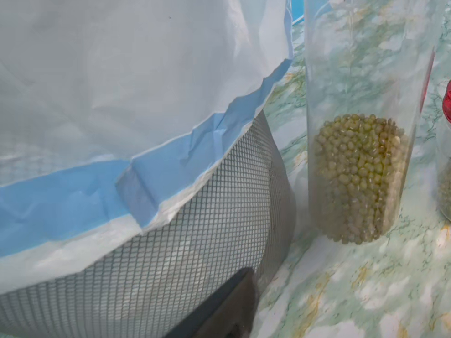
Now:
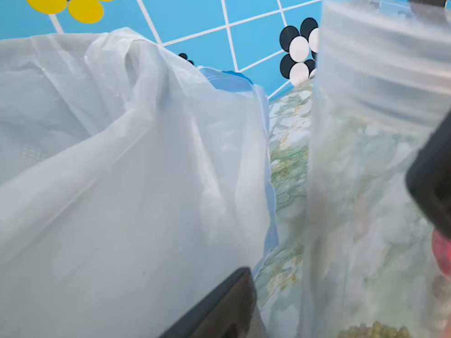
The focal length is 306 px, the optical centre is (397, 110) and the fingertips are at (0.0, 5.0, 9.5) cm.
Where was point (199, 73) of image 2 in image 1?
out of view
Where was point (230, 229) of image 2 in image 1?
[253, 55]
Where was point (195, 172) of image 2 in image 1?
out of view
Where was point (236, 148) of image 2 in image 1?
out of view
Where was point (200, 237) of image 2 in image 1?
[225, 44]
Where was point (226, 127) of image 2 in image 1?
out of view
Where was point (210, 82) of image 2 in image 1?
out of view
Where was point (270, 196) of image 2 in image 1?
[288, 43]
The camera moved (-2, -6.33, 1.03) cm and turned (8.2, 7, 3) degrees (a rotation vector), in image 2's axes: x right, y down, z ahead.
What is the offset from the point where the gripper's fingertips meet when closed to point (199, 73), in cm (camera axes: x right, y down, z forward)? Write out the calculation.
In image 1: out of view, so can't triangulate
Depth ≈ 21.3 cm
Right of the camera ≈ -13.9 cm
Down from the camera ≈ -2.4 cm
From the fingertips = (right, down, depth) - fingertips = (-13.9, -2.4, 21.3) - (0.0, 5.0, 9.5) = (-13.9, -7.4, 11.8) cm
Between the fingers? no
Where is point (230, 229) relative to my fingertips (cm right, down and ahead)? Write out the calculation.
In image 1: (253, 55)
Lens distortion: small, but non-square pixels can throw off triangulation
Depth ≈ 17.3 cm
Right of the camera ≈ -9.5 cm
Down from the camera ≈ 6.3 cm
From the fingertips = (right, down, depth) - fingertips = (-9.5, 6.3, 17.3) - (0.0, 5.0, 9.5) = (-9.5, 1.3, 7.8) cm
Between the fingers? no
